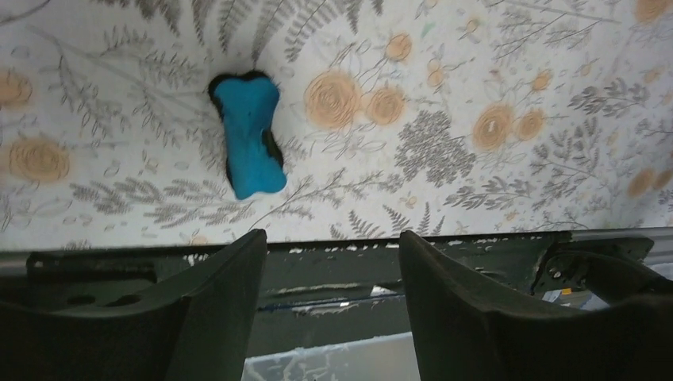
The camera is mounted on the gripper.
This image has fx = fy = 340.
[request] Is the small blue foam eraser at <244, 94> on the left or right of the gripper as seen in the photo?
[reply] Left
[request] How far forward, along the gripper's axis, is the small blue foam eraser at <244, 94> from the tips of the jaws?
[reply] ~8 cm
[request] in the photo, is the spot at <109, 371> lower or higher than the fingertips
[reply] Lower
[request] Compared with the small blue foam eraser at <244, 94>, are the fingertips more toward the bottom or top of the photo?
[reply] Bottom
